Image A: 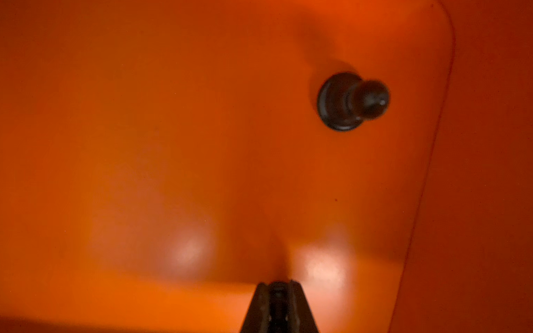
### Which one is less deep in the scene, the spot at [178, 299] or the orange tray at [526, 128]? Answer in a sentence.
Of the two, the spot at [178, 299] and the orange tray at [526, 128], the one nearest the camera is the orange tray at [526, 128].

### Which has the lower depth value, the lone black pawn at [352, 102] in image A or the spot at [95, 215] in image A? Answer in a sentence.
Of the lone black pawn at [352, 102] in image A and the spot at [95, 215] in image A, the one in front from the camera's view is the lone black pawn at [352, 102] in image A.

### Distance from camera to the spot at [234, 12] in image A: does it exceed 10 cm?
No

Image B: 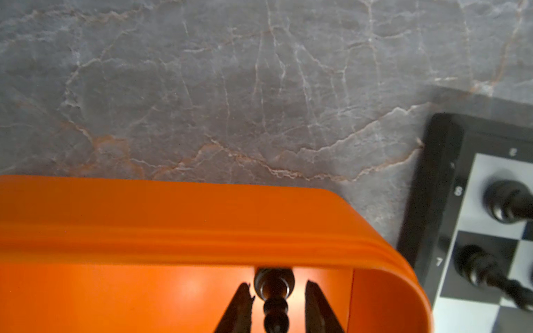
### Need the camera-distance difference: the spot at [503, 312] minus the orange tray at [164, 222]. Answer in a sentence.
Relative to the camera, the spot at [503, 312] is deeper than the orange tray at [164, 222] by 4.1 cm.

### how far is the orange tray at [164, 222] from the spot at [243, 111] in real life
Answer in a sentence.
The distance from the spot at [243, 111] to the orange tray at [164, 222] is 5.9 cm.

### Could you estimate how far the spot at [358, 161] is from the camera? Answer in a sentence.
From where the picture was taken, the spot at [358, 161] is about 11.3 cm away.

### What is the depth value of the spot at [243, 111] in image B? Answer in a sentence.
In camera coordinates, the spot at [243, 111] in image B has a depth of 10.9 cm.

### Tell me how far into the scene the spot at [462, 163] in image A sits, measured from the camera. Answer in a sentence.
Relative to the camera, the spot at [462, 163] in image A sits at a depth of 7.5 cm.

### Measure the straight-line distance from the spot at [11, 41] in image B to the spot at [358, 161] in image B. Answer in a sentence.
A straight line from the spot at [11, 41] in image B to the spot at [358, 161] in image B would be 16.1 cm long.

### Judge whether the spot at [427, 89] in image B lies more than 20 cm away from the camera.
No

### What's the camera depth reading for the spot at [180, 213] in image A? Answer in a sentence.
The distance between the camera and the spot at [180, 213] in image A comes out to 9.9 cm.

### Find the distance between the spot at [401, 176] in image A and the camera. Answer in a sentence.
Measured from the camera, the spot at [401, 176] in image A is 9.4 cm away.

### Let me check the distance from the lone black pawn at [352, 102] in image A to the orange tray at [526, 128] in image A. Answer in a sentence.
The straight-line distance between the lone black pawn at [352, 102] in image A and the orange tray at [526, 128] in image A is 4.4 cm.

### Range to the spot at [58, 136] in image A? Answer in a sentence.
In camera coordinates, the spot at [58, 136] in image A has a depth of 9.4 cm.

